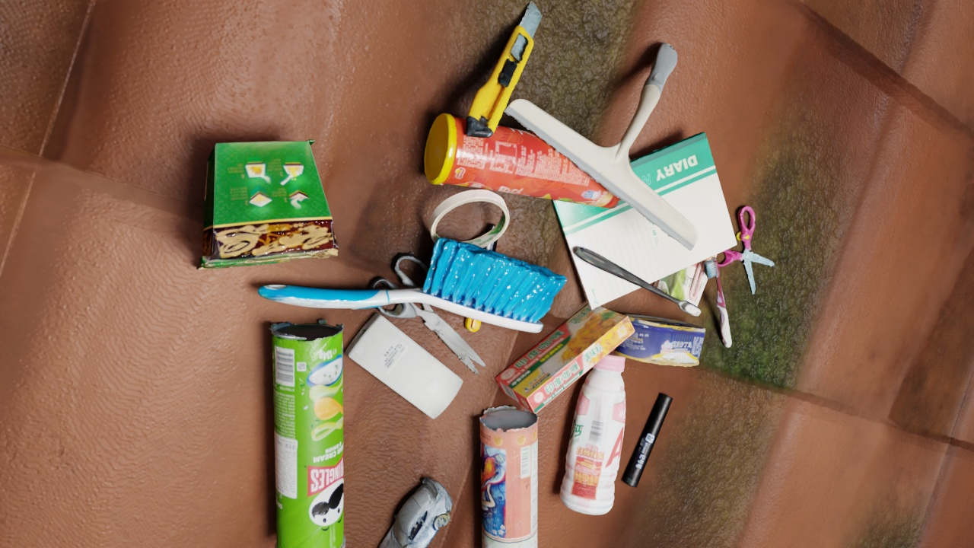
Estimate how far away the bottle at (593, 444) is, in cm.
87.3
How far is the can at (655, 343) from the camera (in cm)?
87.4
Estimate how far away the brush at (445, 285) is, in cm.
71.9
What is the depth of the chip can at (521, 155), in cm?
74.2
